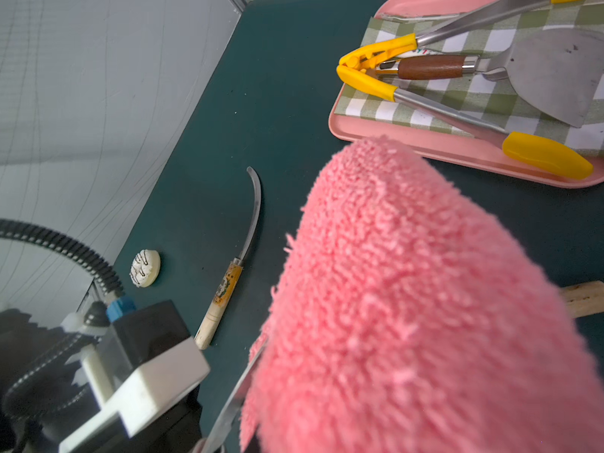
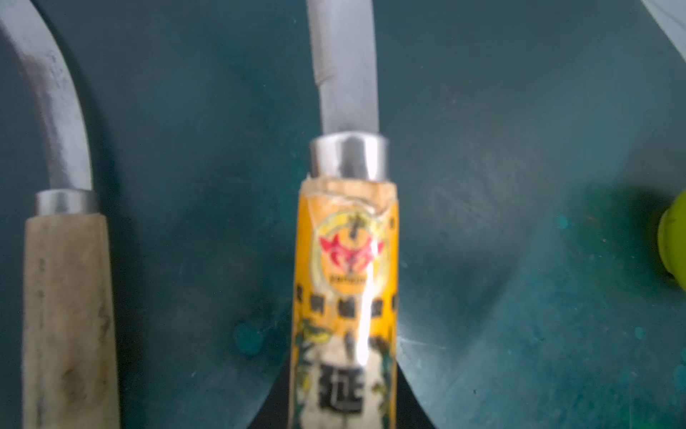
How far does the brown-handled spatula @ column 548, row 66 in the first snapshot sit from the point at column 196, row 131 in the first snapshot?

Approx. 24.1 inches

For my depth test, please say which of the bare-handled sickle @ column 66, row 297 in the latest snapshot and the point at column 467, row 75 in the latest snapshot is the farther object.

The point at column 467, row 75 in the latest snapshot

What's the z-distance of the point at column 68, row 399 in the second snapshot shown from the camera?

Approx. 3.0 inches

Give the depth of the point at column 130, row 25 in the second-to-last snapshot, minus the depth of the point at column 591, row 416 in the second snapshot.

14.7 inches

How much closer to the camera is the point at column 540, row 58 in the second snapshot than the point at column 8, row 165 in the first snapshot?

12.5 inches

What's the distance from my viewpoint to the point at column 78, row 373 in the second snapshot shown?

Approx. 3.1 inches

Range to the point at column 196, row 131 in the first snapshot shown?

Approx. 23.7 inches

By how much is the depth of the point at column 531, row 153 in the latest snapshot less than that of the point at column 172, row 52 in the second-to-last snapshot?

17.3 inches

